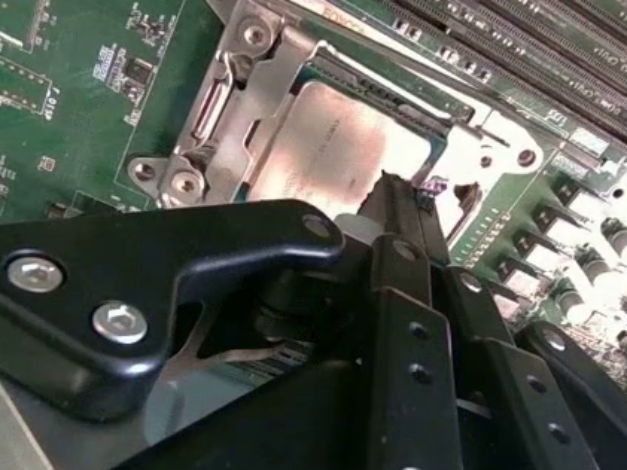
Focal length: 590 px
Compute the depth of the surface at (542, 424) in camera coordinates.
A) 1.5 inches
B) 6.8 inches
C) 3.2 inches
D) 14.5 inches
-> C) 3.2 inches
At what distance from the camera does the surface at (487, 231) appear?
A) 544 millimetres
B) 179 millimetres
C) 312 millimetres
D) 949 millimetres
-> B) 179 millimetres
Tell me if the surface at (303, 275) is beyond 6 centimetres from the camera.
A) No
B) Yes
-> B) Yes
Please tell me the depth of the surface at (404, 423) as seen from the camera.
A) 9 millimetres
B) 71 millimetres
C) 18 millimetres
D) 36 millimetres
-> B) 71 millimetres
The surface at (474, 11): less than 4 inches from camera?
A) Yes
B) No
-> B) No
